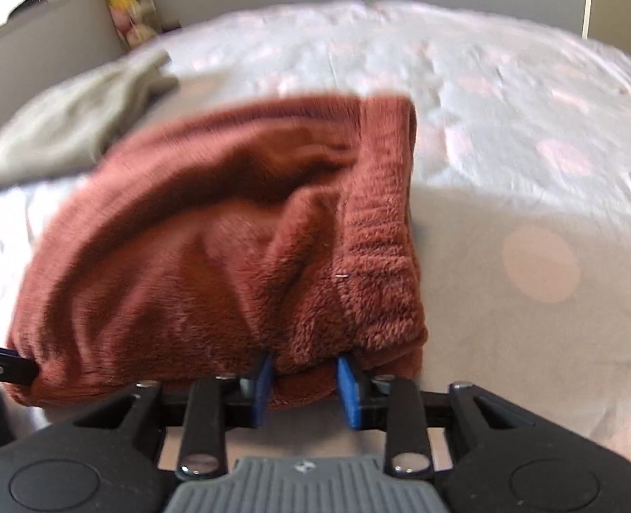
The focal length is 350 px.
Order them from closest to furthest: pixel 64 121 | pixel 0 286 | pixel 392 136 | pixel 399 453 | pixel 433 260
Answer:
pixel 399 453, pixel 392 136, pixel 433 260, pixel 0 286, pixel 64 121

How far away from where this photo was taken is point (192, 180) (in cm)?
19.2

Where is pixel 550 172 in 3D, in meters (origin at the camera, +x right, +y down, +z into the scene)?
(0.246, -0.091, 0.312)

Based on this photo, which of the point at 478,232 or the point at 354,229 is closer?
the point at 354,229

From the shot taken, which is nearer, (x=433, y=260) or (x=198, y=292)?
(x=198, y=292)

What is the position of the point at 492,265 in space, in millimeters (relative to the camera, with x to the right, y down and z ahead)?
(134, 5, 250)

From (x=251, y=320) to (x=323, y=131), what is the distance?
5.17 inches

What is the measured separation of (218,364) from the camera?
0.15 m

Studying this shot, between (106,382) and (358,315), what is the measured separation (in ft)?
0.46

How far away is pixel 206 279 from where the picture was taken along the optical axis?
168 millimetres

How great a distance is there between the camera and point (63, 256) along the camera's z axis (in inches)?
7.11

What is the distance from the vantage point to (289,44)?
65.8cm

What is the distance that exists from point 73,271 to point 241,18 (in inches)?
45.61

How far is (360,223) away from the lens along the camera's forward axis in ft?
0.49

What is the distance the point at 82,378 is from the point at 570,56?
0.99 m

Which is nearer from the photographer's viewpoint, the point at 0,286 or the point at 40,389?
the point at 40,389

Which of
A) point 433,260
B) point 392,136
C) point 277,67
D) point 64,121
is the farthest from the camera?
point 277,67

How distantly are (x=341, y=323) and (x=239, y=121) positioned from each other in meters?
0.18

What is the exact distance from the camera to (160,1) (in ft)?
5.30

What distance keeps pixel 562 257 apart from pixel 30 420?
0.45 metres

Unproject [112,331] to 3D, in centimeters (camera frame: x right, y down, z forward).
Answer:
(-10.6, 3.8, 16.3)

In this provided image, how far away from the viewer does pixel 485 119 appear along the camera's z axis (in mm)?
386

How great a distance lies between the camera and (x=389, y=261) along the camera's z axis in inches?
5.49
